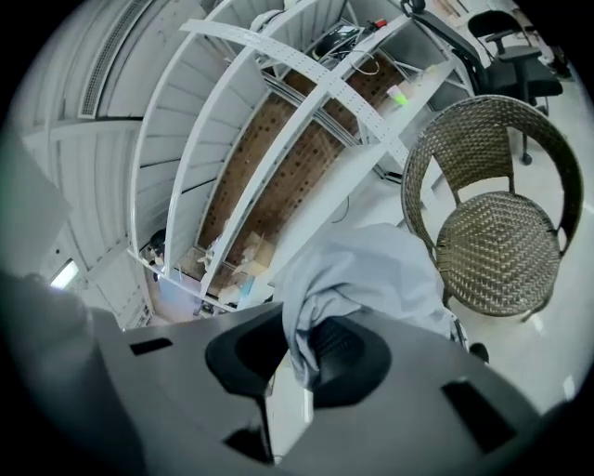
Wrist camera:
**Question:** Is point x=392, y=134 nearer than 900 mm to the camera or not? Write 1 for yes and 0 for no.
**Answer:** 1

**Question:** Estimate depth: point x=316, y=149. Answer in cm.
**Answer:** From where the picture was taken, point x=316, y=149 is about 116.5 cm away.

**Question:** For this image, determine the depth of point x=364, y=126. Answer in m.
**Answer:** Measured from the camera, point x=364, y=126 is 0.643 m away.

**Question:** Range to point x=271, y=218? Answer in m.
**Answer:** The distance from the camera to point x=271, y=218 is 1.498 m.

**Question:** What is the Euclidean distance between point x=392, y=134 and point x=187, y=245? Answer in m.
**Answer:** The vector from point x=392, y=134 to point x=187, y=245 has a length of 2.015 m.

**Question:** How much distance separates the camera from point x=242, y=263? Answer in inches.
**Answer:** Point x=242, y=263 sits 43.5 in from the camera.

